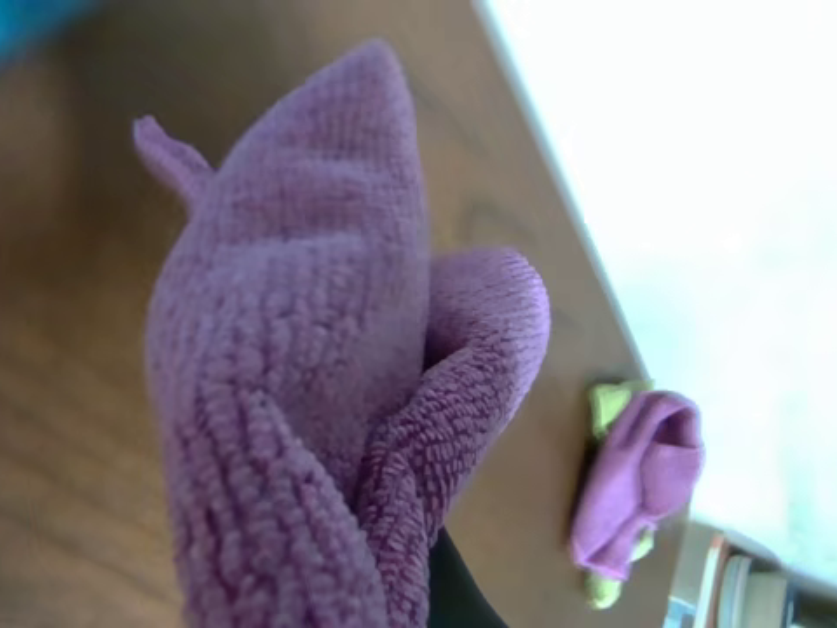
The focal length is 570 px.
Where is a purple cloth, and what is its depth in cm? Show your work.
Location: (646, 470)
Opposite edges: (601, 575), (677, 397)
Size in pixels = √((677 - 601)² + (575 - 397)²) = 194 px
Physical size ≈ 17.3 cm
Distance = focal length · physical size / size in pixels = 570 · 17.3 / 194 = 50.8 cm
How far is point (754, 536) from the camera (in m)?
1.040
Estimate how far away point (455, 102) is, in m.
0.307
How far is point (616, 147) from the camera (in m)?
0.407
